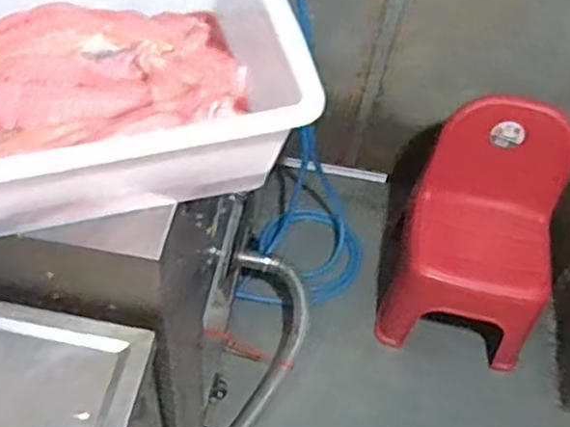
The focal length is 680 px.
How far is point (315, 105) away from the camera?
654 mm

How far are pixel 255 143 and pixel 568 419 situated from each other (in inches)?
53.06

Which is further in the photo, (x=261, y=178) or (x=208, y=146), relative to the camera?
(x=261, y=178)

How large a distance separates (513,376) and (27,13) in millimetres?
1387

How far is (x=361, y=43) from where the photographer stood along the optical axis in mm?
1675

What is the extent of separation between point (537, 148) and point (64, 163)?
1.218 metres

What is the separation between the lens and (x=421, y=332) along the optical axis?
1660 millimetres

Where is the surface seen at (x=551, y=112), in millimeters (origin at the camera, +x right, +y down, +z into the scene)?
(576, -218, 1501)

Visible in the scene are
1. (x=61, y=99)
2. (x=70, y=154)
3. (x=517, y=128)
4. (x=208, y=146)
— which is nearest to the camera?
(x=70, y=154)

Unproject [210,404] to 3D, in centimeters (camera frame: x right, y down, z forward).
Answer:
(-17.2, 44.1, 153.6)

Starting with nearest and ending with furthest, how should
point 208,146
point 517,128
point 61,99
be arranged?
1. point 208,146
2. point 61,99
3. point 517,128

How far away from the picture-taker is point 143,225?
0.725 meters

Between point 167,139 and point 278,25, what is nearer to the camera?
point 167,139

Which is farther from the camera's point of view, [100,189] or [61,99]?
[61,99]

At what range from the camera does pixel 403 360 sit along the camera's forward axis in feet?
5.402

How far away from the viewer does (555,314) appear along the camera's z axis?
180.2 centimetres

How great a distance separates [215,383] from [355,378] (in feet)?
1.080

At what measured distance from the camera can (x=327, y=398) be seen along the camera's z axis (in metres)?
1.531

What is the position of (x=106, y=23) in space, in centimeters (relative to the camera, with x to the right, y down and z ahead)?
(-21.1, -22.4, 80.6)

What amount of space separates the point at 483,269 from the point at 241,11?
1041 millimetres

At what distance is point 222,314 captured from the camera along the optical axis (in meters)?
1.565

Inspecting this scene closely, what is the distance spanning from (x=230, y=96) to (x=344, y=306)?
3.658ft

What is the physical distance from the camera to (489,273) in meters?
1.647
